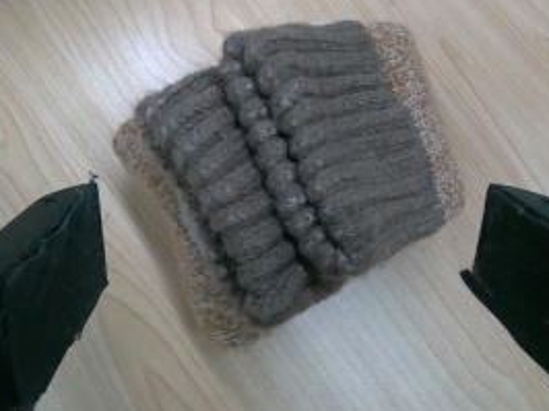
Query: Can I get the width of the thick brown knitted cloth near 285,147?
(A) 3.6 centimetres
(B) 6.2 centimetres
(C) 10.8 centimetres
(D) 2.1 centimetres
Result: C
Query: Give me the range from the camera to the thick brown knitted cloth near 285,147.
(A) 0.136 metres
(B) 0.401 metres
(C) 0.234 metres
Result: A
